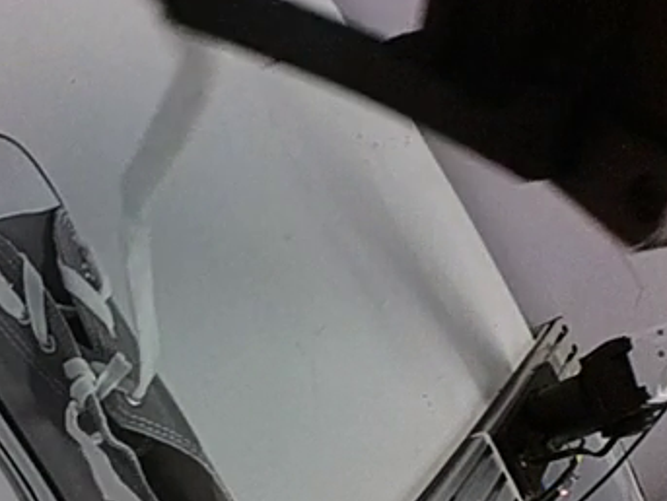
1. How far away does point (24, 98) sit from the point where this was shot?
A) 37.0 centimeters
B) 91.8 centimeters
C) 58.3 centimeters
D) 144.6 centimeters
A
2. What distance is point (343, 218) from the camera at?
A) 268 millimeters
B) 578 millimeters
B
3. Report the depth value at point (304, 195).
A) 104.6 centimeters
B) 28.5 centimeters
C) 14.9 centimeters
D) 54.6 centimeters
D
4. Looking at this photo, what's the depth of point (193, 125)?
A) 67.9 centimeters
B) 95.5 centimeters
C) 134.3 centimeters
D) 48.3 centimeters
D
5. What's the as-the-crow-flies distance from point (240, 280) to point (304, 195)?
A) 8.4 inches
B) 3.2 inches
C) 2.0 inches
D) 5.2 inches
D
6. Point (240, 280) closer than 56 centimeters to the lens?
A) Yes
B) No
A
